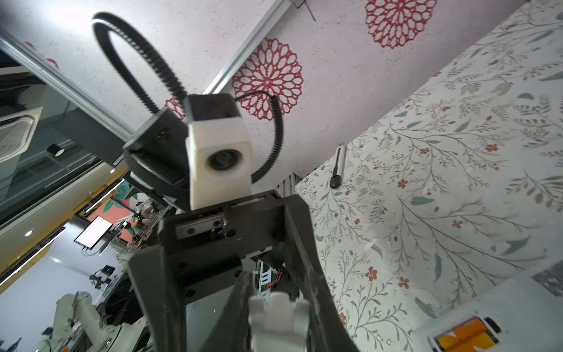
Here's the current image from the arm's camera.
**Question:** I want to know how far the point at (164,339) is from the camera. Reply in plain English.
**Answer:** Roughly 97 mm from the viewpoint.

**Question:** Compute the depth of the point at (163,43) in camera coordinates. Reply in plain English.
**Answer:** Somewhere near 527 mm.

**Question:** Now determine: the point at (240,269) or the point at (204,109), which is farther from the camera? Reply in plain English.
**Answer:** The point at (240,269) lies farther out.

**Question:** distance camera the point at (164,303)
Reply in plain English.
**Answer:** I'd estimate 108 mm.

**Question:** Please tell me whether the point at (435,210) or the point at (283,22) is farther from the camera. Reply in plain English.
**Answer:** The point at (283,22) is further.

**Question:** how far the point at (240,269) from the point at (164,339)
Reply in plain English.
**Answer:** It comes to 78 mm.

